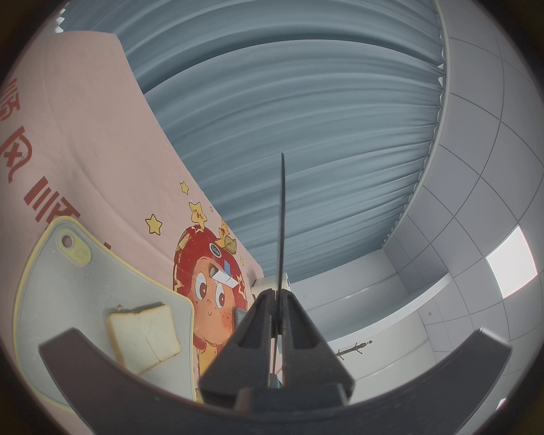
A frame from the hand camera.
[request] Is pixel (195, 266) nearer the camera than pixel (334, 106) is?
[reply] yes
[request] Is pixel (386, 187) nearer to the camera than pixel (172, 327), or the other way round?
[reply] pixel (172, 327)
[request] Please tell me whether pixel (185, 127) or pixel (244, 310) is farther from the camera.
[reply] pixel (185, 127)
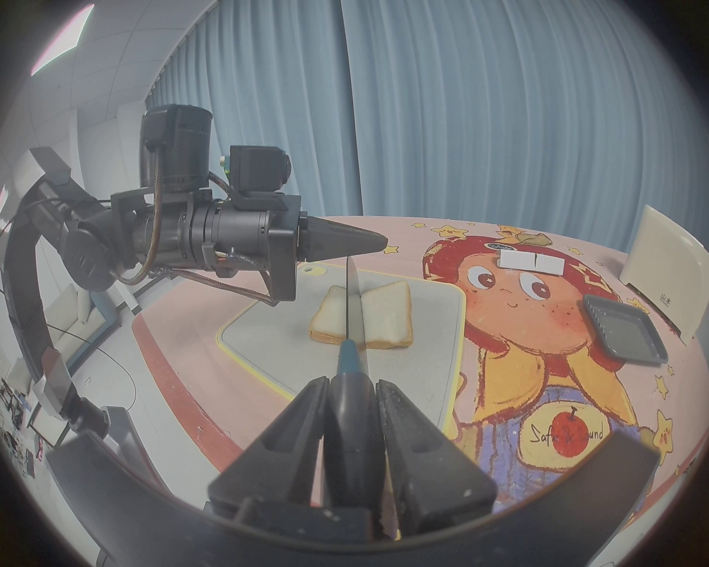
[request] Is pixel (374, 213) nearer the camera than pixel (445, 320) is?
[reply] no
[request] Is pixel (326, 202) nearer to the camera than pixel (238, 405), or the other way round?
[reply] pixel (238, 405)
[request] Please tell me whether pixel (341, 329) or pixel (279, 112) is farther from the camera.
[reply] pixel (279, 112)
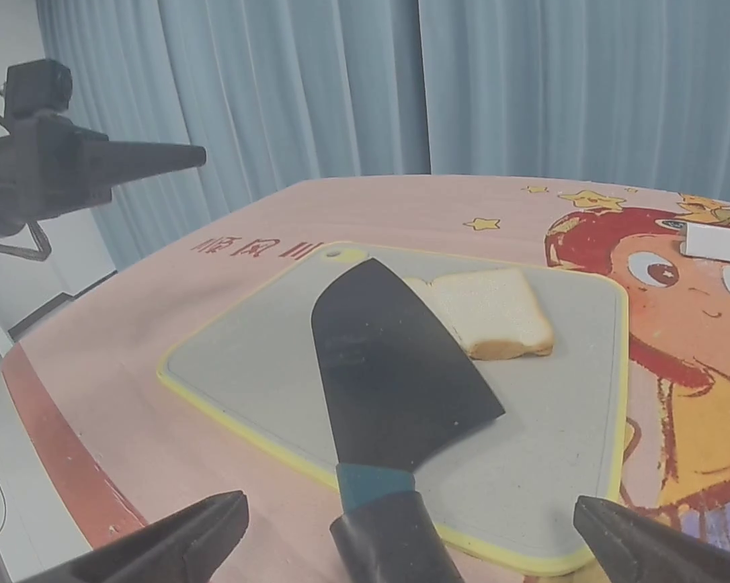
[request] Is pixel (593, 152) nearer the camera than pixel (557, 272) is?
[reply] no
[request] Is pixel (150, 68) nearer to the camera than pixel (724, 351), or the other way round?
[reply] pixel (724, 351)
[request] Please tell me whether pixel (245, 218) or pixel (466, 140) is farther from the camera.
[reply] pixel (466, 140)
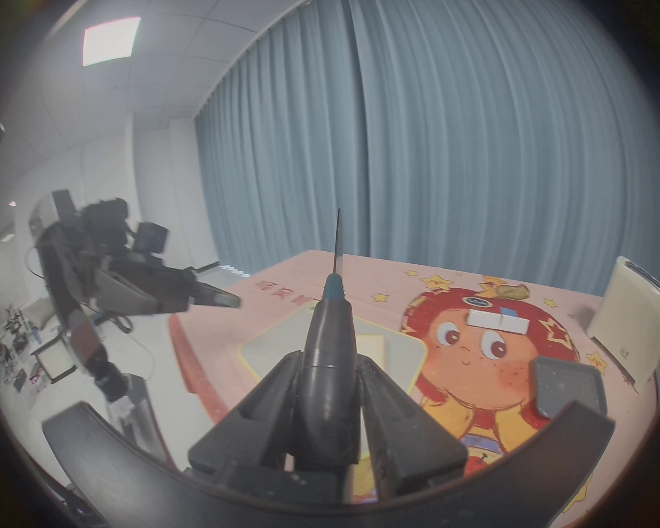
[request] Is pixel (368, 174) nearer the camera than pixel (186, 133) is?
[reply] yes
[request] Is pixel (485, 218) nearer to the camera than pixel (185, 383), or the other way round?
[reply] pixel (185, 383)
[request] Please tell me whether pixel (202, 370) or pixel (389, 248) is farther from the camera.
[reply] pixel (389, 248)
